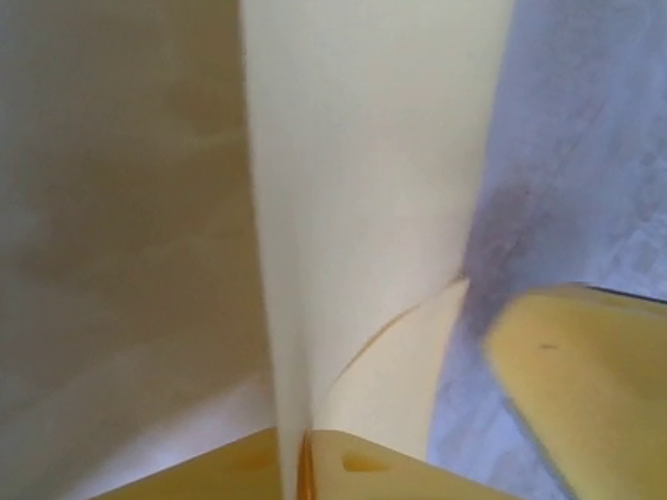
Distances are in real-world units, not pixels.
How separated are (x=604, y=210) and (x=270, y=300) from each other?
0.159 m

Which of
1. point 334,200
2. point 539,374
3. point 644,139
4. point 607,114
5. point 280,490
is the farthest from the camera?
point 644,139

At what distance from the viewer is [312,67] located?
95mm

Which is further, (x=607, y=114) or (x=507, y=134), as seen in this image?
(x=607, y=114)

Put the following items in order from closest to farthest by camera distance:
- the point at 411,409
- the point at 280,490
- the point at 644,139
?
the point at 280,490 → the point at 411,409 → the point at 644,139

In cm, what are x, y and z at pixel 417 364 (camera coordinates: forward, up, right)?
(15.8, -2.7, 2.0)

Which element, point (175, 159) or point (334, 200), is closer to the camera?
point (175, 159)

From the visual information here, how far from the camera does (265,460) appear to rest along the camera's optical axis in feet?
0.264

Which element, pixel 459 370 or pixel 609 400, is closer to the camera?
pixel 609 400

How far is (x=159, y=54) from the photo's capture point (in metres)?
0.071

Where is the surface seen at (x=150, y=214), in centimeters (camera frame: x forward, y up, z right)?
(7.9, 0.4, -2.2)

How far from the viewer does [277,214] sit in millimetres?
101

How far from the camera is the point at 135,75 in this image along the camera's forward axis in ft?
0.230

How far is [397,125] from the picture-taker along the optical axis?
11.5cm

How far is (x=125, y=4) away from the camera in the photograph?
0.066 meters

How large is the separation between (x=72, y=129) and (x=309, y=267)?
0.173ft

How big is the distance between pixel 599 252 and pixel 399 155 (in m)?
0.150

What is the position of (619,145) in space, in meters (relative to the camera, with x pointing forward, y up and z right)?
(0.210, 0.033, 0.090)

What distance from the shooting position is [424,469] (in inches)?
3.11

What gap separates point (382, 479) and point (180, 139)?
0.152 ft

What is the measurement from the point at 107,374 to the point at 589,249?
0.616 feet

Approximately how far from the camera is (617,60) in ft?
0.593

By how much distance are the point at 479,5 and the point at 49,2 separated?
82mm
